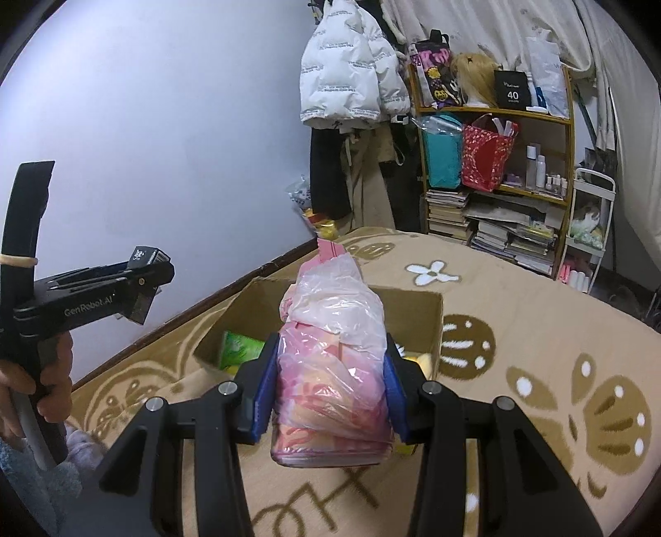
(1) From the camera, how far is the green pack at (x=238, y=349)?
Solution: Around 26.7 cm
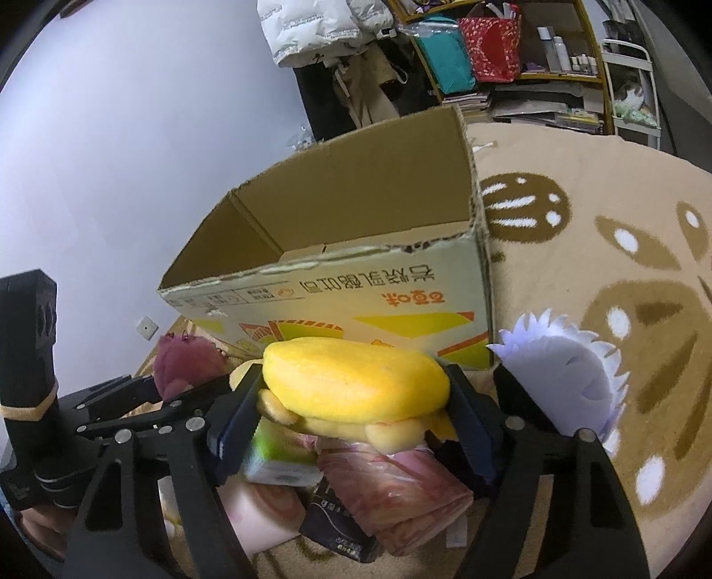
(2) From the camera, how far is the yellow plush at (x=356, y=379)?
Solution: Around 9.0 cm
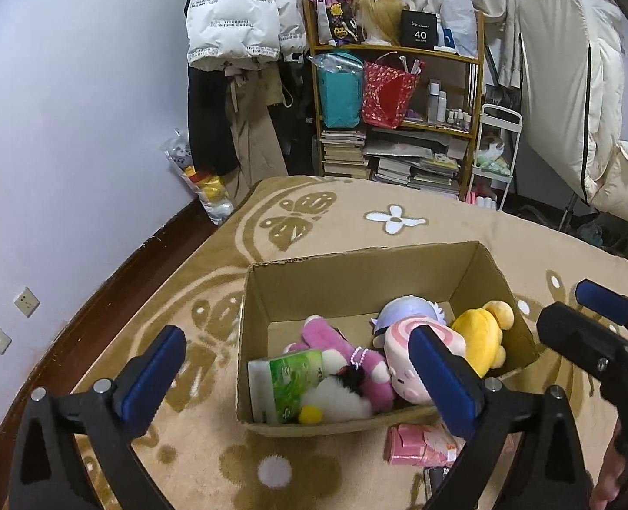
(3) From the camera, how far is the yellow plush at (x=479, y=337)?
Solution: Around 19.7 cm
